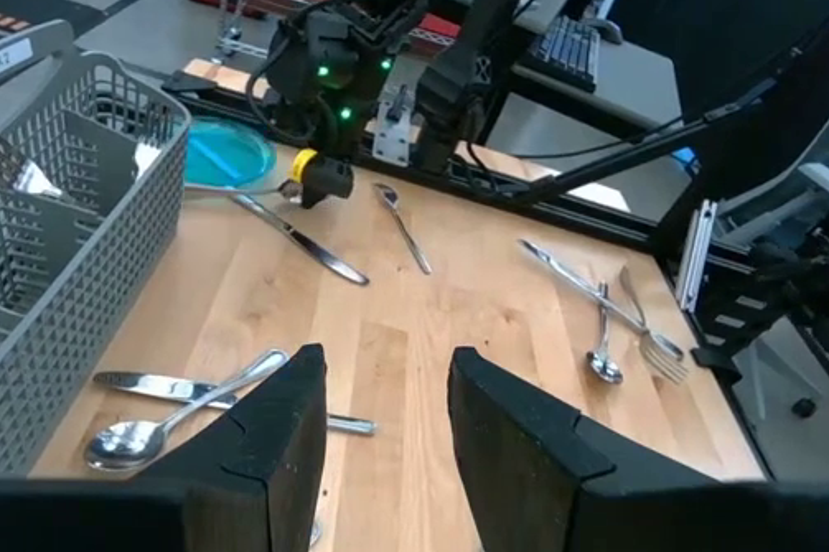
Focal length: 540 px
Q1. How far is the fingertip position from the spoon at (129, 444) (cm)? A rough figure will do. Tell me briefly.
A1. That's about 31 cm.

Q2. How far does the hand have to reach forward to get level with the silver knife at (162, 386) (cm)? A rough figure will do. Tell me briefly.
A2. 26 cm along the approach axis.

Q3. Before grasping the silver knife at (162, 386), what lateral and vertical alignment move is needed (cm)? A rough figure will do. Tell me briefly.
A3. 16 cm left and 17 cm down, roughly.

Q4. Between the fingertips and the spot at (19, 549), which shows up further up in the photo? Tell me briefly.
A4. In the photo, the fingertips appear further up.

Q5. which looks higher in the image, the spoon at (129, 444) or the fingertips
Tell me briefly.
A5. In the image, the fingertips appear higher than the spoon at (129, 444).

